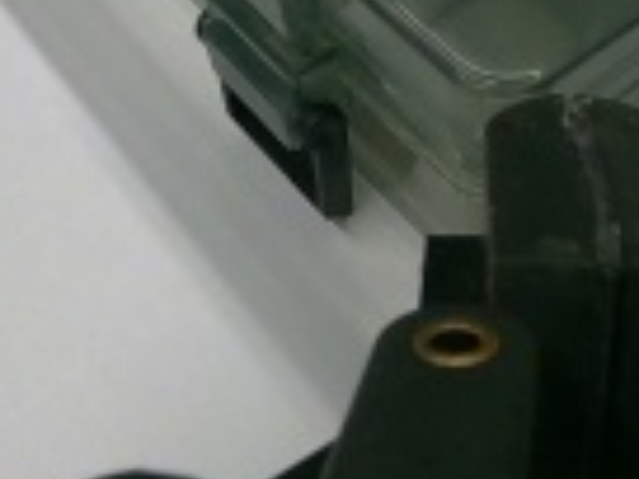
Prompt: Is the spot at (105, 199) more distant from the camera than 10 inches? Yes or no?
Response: No

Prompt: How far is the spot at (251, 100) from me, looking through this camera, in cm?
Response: 14

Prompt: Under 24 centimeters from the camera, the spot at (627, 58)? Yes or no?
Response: Yes

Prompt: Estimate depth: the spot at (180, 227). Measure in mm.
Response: 159

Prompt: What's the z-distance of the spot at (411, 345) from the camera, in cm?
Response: 7

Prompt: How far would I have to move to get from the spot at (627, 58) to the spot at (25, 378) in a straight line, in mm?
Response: 92

